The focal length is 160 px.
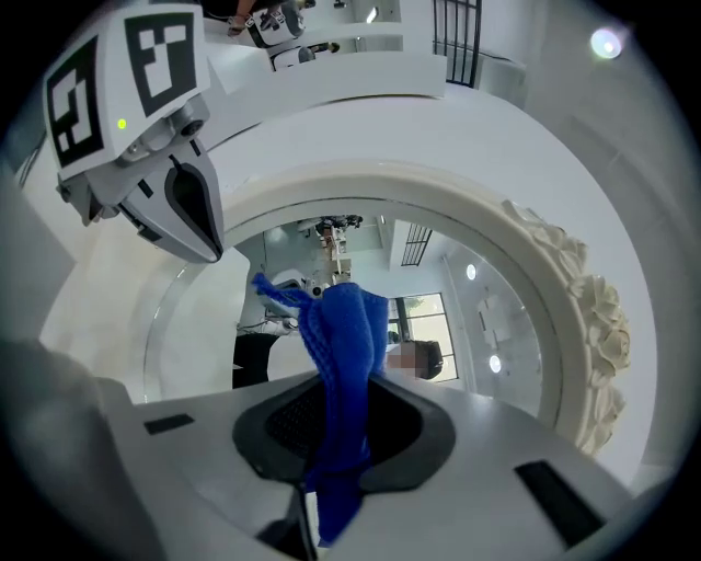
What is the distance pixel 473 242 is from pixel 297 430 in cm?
23.2

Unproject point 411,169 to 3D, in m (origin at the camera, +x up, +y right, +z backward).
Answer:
(0.136, 0.072, -0.166)

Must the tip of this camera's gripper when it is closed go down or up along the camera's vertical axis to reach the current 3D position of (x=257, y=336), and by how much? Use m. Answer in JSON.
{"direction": "down", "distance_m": 0.223}

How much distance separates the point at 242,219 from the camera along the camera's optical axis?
0.220m

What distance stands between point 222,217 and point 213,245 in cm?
3.3

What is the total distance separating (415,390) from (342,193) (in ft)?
0.708

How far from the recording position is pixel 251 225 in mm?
232

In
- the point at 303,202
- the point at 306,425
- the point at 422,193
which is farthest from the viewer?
the point at 303,202

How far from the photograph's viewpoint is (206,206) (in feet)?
0.370

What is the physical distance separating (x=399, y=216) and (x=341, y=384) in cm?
20.0

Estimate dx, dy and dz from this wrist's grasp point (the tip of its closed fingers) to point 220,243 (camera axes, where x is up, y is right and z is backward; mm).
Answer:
(93, -120, -29)

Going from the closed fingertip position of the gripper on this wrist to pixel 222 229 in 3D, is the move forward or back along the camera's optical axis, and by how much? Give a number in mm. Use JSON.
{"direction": "forward", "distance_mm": 31}

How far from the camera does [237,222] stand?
0.222 meters

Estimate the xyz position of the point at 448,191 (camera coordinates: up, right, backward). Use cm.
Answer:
(10.0, 10.5, -14.8)

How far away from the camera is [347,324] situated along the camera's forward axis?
0.296 ft

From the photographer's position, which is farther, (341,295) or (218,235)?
(218,235)

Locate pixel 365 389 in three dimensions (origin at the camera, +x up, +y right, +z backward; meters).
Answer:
(-0.056, 0.008, -0.080)

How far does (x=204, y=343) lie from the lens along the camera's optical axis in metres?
0.446

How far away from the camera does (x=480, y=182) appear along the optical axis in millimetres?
149

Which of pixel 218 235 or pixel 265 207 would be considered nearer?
pixel 218 235

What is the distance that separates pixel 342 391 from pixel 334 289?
57mm

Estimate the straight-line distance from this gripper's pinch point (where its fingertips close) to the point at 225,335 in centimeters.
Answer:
67.9

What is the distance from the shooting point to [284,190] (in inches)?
7.72

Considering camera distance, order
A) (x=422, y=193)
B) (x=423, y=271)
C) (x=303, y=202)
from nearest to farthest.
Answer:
(x=422, y=193) → (x=303, y=202) → (x=423, y=271)

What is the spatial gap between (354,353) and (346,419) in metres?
0.036

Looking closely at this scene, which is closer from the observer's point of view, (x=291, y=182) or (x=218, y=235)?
(x=218, y=235)

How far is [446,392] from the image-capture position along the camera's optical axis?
61mm
